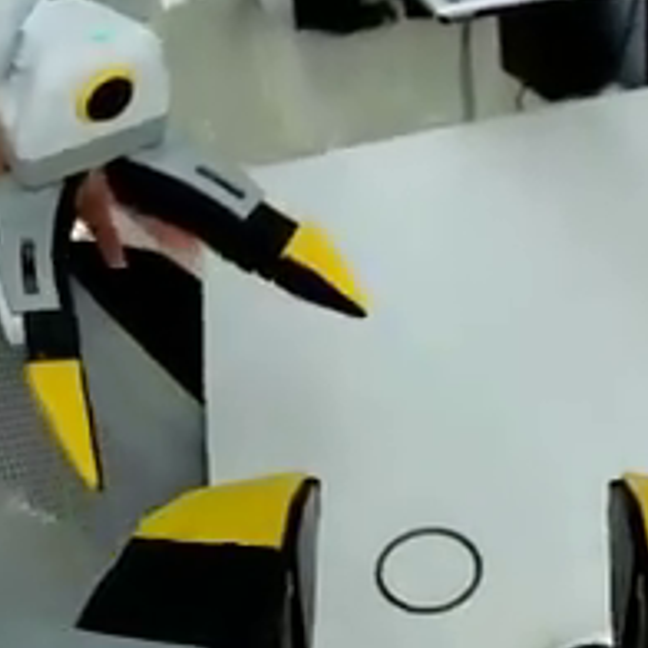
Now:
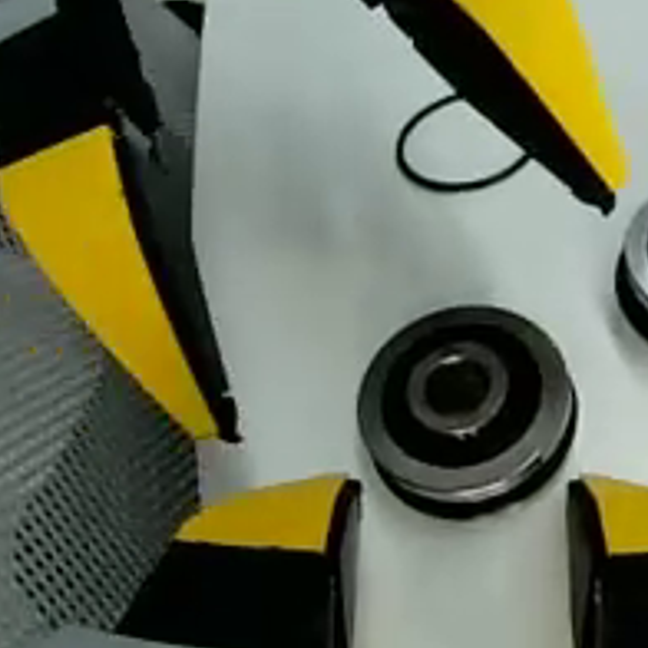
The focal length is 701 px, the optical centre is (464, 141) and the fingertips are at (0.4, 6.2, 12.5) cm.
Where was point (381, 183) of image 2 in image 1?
[363, 597]
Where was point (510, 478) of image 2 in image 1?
out of view
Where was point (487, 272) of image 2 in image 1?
out of view
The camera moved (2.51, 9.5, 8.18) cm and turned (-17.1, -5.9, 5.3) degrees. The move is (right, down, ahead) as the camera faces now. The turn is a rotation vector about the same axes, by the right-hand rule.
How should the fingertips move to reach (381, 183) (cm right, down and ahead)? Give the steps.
Same point in image 1: (363, 597)
Lens distortion: too large to triangulate
Depth ≈ 20.2 cm
Right of the camera = (x - centre x) × depth / focal length = (381 - 464) × 20.2 / 701 = -2.4 cm
Down from the camera = (y - centre y) × depth / focal length = (183 - 141) × 20.2 / 701 = 1.2 cm
Offset = (right, down, depth) - fingertips = (-2.4, 1.2, 20.2) - (0.4, 6.2, 12.5) = (-2.8, -5.0, 7.7) cm
If I closed now, would that point be between the fingertips? no
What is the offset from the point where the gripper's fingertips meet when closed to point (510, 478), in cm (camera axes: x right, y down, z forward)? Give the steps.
Same point in image 1: out of view, so can't triangulate
Depth ≈ 11.3 cm
Right of the camera ≈ 0.8 cm
Down from the camera ≈ 5.9 cm
Offset = (right, down, depth) - fingertips = (0.8, 5.9, 11.3) - (0.4, 6.2, 12.5) = (0.4, -0.3, -1.2) cm
If I closed now, would that point be between the fingertips? yes
